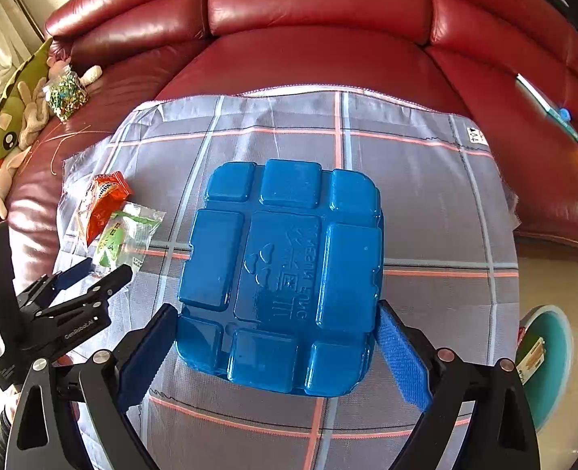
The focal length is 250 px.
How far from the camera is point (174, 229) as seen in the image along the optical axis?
0.795ft

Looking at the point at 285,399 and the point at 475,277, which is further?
the point at 475,277

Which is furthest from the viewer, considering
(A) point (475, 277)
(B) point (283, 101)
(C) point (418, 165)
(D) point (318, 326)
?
(B) point (283, 101)

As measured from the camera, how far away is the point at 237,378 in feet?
0.312

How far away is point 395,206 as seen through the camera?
0.762ft

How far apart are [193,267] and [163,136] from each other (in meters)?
0.279

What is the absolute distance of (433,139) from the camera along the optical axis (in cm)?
26.0

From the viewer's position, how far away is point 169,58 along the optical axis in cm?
53.6

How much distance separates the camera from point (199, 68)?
0.464 meters

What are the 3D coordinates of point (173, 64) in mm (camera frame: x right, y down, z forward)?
(-312, -477, 518)

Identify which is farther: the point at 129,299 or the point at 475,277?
the point at 129,299

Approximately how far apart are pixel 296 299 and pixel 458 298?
0.183 metres

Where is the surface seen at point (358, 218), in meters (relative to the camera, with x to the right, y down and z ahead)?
(0.033, -0.008, 0.114)

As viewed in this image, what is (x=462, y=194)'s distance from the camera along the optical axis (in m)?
0.230

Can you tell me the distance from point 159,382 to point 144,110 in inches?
15.71

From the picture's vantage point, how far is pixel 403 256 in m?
0.212

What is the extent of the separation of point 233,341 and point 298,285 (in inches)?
1.50

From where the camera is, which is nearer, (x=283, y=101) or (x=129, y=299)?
(x=129, y=299)

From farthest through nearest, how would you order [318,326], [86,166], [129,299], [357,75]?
[357,75] → [86,166] → [129,299] → [318,326]

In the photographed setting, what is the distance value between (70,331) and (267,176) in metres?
0.176

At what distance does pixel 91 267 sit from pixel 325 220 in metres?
0.266

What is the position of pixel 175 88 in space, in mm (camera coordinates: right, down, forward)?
(-238, -315, 425)

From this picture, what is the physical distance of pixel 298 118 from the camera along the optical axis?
0.939 feet
